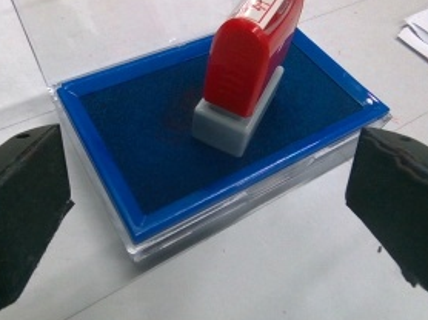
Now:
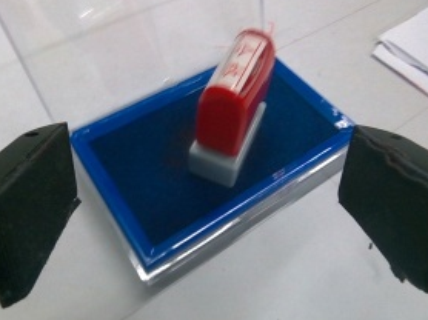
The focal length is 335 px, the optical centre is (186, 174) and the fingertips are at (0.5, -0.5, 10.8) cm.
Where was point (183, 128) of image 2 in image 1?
[188, 91]
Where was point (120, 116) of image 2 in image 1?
[118, 71]
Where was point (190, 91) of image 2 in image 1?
[197, 54]
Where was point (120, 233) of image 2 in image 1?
[107, 198]
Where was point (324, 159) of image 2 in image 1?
[343, 137]
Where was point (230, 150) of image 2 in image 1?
[242, 110]
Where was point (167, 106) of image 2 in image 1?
[171, 67]
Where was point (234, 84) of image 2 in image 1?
[258, 19]
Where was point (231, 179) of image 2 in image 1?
[241, 146]
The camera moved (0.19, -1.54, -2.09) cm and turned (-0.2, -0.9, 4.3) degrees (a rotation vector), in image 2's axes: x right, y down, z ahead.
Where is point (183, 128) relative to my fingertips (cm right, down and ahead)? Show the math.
Same point in image 1: (188, 91)
Lens distortion: small
Without the rotation = (188, 91) rotated by (0.2, 0.9, -4.3) degrees = (187, 90)
Disparity in y = 90 − 128 = -38 px
Pixels from centre = 90 − 174 = -84 px
Depth = (focal length × move down − pixels from centre × move ahead) ÷ disparity = (335 × (-1.54) − (-84) × (-2.09)) ÷ (-38) = (-515.9 − 175.56) ÷ (-38) = -691.46 ÷ (-38) = 18.2 cm
Right of the camera = (x − centre x) × depth ÷ focal length = (183 − 186) × 18.2 ÷ 335 = -0.2 cm
Down from the camera = (y − centre y) × depth ÷ focal length = (128 − 174) × 18.2 ÷ 335 = -2.5 cm
Offset = (right, down, depth) − fingertips = (-0.2, -2.5, 18.2) − (0.5, -0.5, 10.8) = (-0.7, -2.0, 7.4) cm
Would the fingertips close on that exact spot? no
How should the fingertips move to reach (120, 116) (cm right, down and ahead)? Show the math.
Same point in image 1: (118, 71)
Lens distortion: small
Without the rotation = (118, 71) rotated by (0.2, 0.9, -4.3) degrees = (116, 75)
Disparity in y = 75 − 116 = -41 px
Pixels from centre = 75 − 174 = -99 px
Depth = (focal length × move down − pixels from centre × move ahead) ÷ disparity = (335 × (-1.54) − (-99) × (-2.09)) ÷ (-41) = (-515.9 − 206.91) ÷ (-41) = -722.81 ÷ (-41) = 17.6 cm
Right of the camera = (x − centre x) × depth ÷ focal length = (120 − 186) × 17.6 ÷ 335 = -3.5 cm
Down from the camera = (y − centre y) × depth ÷ focal length = (116 − 174) × 17.6 ÷ 335 = -3.0 cm
Offset = (right, down, depth) − fingertips = (-3.5, -3.0, 17.6) − (0.5, -0.5, 10.8) = (-4.0, -2.5, 6.8) cm
Would the fingertips close on that exact spot? no
